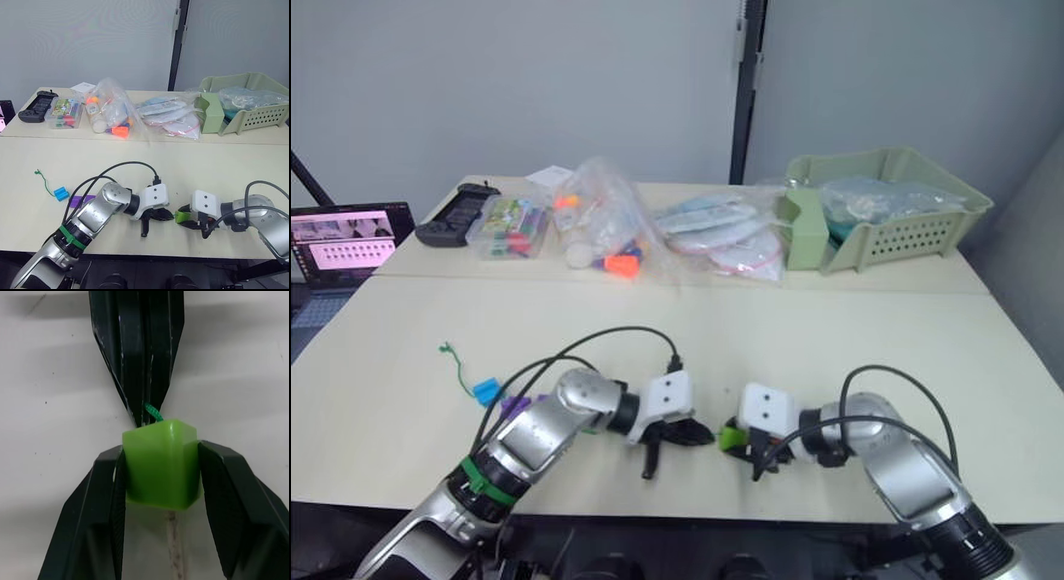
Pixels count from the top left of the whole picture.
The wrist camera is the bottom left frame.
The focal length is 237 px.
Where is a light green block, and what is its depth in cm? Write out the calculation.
Location: (162, 465)
Opposite edges: (158, 422), (164, 509)
Apparent size = √((164 − 158)² + (509 − 422)²) = 87 px
True size ≈ 3.0 cm
Distance from the camera = focal length × true size ÷ apparent size = 237 × 3.0 ÷ 87 = 8.2 cm
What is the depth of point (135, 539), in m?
0.09
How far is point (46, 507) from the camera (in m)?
0.10
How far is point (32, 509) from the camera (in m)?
0.09
